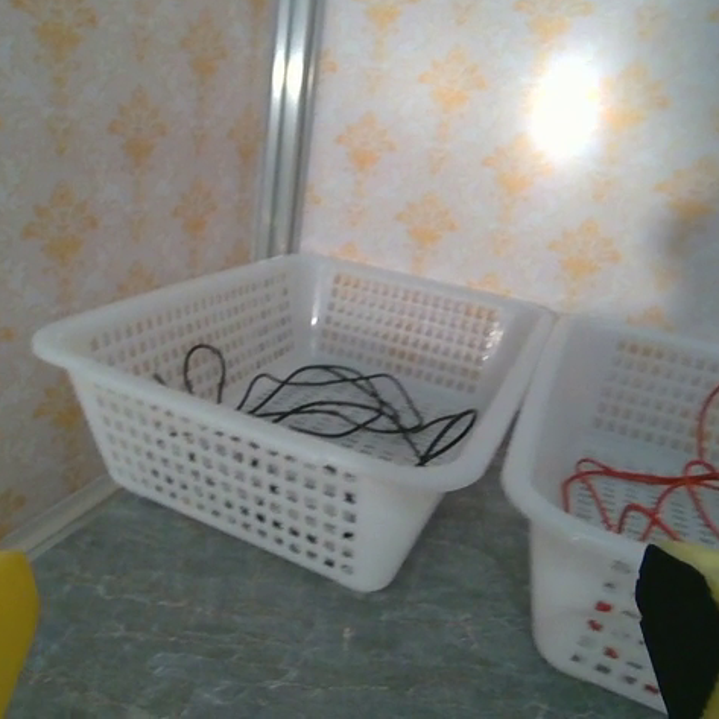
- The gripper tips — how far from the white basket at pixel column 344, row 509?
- Approximately 190 mm.
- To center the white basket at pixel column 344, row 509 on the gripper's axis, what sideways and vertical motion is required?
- Right by 2 mm and down by 115 mm.
